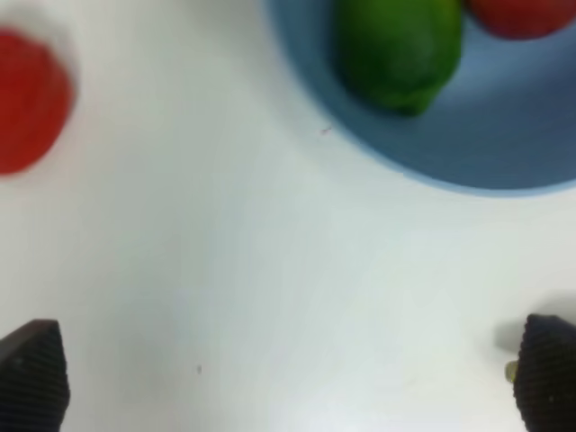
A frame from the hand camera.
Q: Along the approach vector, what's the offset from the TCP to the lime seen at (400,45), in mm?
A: 172mm
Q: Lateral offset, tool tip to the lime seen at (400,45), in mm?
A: right 55mm
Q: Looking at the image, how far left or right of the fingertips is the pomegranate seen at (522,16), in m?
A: right 0.120m
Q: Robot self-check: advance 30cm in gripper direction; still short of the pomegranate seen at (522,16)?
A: no
